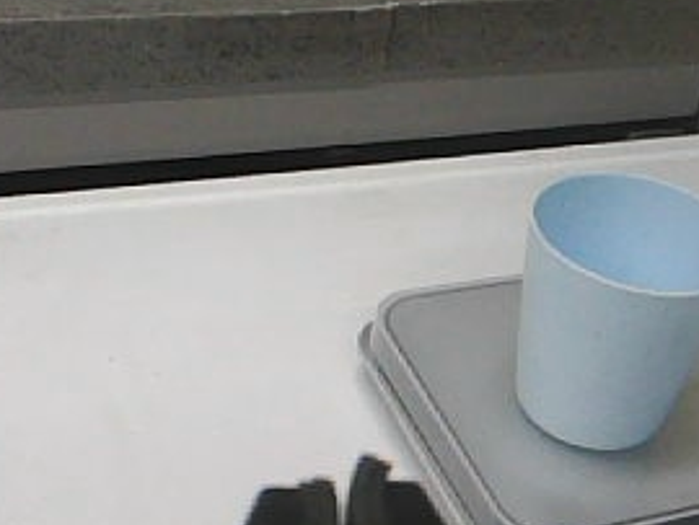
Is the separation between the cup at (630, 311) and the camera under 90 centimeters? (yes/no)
Yes

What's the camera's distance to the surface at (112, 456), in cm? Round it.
Its depth is about 49 centimeters.

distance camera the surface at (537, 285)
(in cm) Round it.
About 44 centimeters from the camera.

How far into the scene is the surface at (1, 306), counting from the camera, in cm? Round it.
Maybe 56 centimeters.

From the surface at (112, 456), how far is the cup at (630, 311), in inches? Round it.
About 8 inches apart.

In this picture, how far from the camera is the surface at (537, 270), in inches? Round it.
The camera is 17 inches from the surface at (537, 270).

